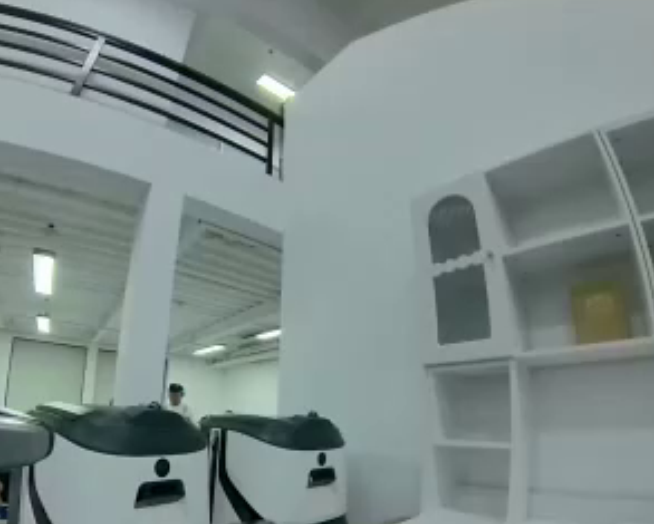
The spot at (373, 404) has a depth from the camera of 1.49 m.
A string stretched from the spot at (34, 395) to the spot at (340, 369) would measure 5.61 m.
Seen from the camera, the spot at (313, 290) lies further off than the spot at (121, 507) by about 1.48 m.
